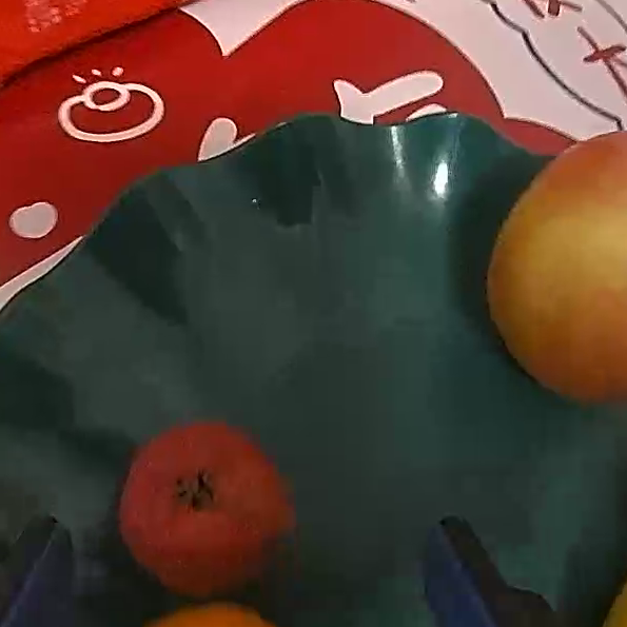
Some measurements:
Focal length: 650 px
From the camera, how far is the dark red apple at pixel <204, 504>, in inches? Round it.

Roughly 5 in.

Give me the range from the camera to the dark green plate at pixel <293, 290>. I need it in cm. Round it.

Roughly 16 cm.

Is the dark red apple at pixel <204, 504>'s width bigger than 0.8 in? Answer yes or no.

Yes.

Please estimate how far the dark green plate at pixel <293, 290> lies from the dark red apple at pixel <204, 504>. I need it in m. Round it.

Roughly 0.06 m.

